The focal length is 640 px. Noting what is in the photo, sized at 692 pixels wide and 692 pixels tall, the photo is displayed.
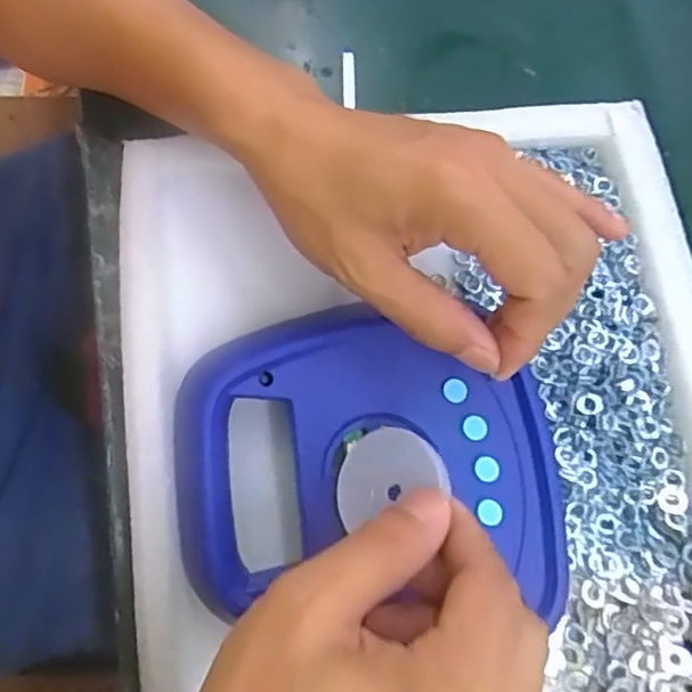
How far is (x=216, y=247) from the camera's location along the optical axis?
352 millimetres

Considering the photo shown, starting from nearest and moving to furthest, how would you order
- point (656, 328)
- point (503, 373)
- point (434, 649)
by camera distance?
point (434, 649)
point (503, 373)
point (656, 328)

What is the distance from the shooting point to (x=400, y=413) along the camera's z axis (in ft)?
1.062

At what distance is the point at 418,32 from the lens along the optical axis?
399 mm

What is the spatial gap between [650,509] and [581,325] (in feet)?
0.305

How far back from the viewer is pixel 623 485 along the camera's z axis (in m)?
0.370

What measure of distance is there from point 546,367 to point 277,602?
0.193 m

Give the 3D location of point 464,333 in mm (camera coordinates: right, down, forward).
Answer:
(45, -9, 277)

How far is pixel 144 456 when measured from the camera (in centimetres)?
31.9

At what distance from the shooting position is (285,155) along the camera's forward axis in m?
0.259

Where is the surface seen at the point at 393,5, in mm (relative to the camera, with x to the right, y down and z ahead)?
(32, -226, 399)

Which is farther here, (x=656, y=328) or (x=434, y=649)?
(x=656, y=328)

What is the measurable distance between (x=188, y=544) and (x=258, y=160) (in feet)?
0.630

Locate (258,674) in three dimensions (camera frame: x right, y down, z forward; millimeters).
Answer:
(-32, 103, 231)

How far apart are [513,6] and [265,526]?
352 millimetres

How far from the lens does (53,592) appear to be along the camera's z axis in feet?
1.441

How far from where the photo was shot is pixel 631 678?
1.199 ft

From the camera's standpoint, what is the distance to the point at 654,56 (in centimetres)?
42.8

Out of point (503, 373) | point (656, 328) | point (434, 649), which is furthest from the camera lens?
point (656, 328)

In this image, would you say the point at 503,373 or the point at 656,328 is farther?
the point at 656,328

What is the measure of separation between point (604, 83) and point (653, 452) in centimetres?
22.2

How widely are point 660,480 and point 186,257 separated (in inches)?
10.45
